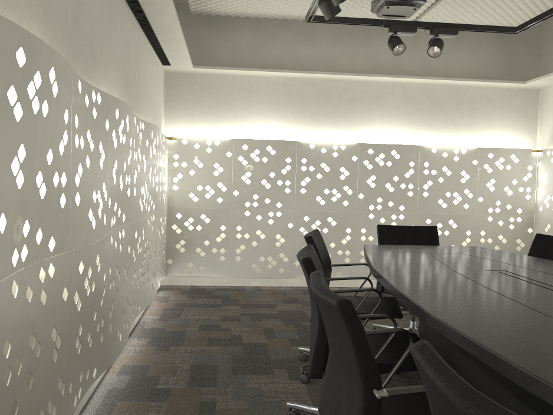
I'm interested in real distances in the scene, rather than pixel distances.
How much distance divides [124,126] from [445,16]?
3135 millimetres

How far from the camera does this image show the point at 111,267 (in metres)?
2.57

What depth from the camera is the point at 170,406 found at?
236 cm

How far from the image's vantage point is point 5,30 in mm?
1276

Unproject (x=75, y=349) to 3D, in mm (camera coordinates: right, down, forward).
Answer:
(-759, 536, 1981)

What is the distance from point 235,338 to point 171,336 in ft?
1.36

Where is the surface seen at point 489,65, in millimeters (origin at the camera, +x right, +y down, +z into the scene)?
(2116, -1408, 5183)

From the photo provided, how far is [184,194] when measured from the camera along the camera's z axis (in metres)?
4.83

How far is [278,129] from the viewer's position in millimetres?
5026

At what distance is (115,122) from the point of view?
2517 mm

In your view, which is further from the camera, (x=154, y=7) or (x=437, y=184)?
(x=437, y=184)

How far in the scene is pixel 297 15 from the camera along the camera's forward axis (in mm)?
4573

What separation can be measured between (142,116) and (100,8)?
1.30m

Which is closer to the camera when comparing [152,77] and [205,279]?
[152,77]

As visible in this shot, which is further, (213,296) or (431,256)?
(213,296)

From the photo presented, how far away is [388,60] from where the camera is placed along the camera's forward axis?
5088 millimetres

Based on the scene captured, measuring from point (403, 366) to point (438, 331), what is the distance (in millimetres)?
482

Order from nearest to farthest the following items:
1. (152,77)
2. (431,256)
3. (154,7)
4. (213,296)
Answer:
(431,256) → (154,7) → (152,77) → (213,296)

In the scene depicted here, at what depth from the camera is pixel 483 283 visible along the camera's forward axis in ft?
6.66

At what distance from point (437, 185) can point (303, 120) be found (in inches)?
56.6

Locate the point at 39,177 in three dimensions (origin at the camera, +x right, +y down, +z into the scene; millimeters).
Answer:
(-778, -98, 1715)

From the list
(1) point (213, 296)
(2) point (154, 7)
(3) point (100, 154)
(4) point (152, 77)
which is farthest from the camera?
(1) point (213, 296)

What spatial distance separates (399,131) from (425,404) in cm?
391
